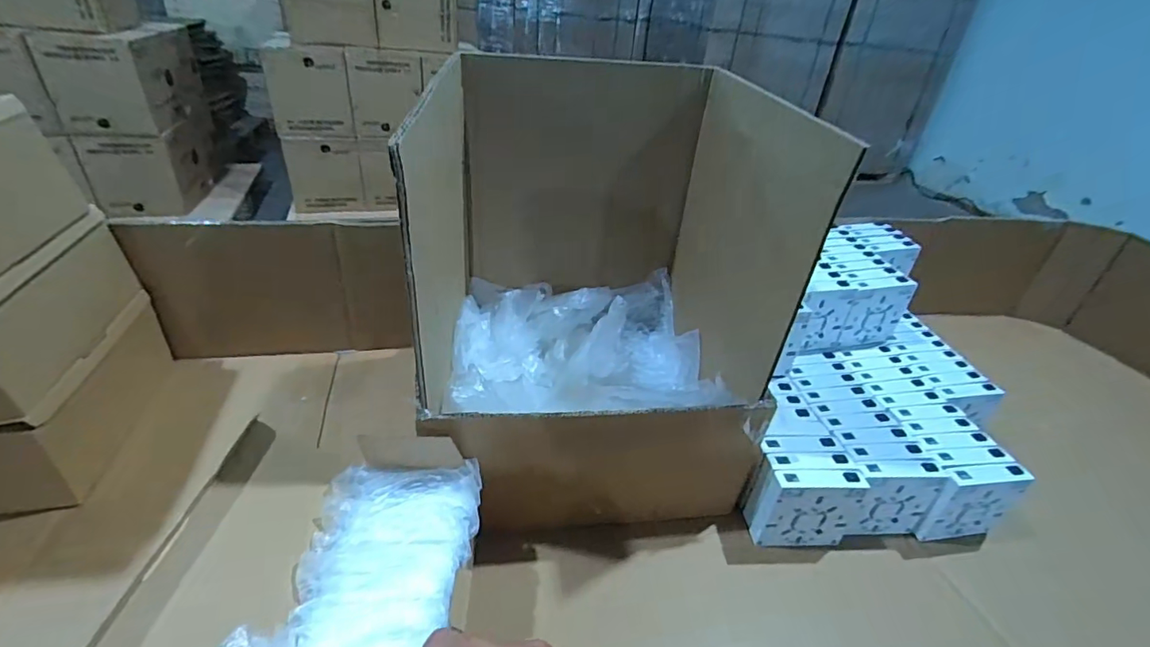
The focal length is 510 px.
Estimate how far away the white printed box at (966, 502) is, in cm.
50.3
